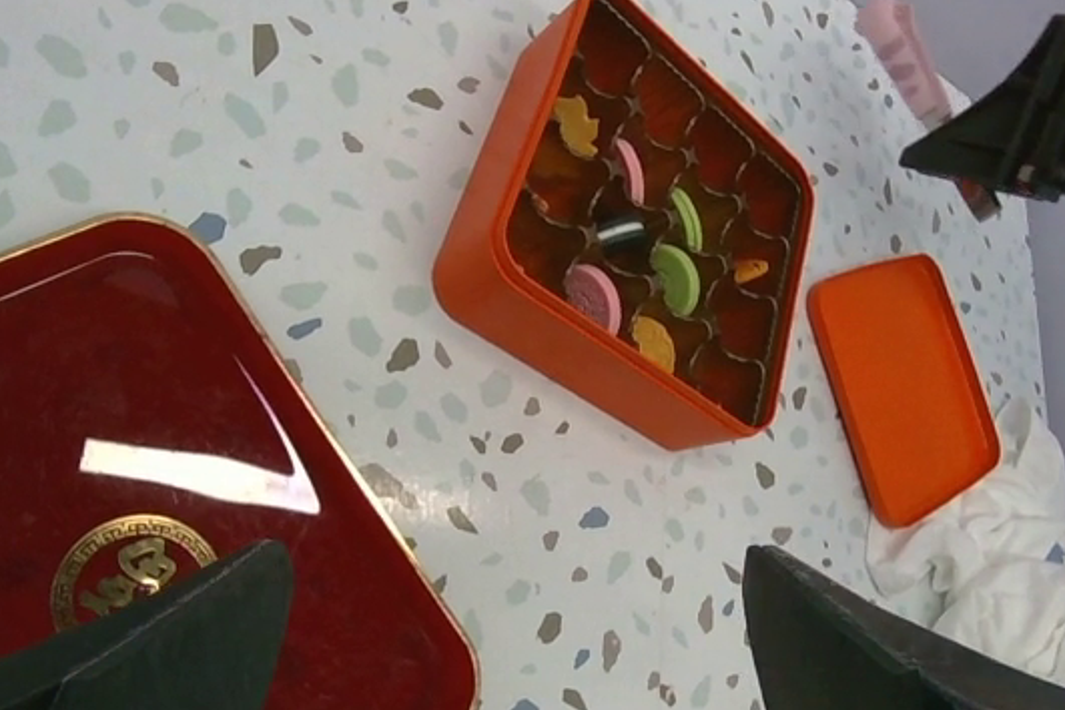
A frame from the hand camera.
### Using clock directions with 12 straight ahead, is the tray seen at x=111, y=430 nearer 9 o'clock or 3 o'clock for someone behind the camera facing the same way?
9 o'clock

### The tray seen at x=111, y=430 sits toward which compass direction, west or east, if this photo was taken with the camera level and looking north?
west

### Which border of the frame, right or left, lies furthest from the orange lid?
left

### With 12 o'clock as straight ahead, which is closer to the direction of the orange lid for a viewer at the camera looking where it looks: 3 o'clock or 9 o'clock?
3 o'clock

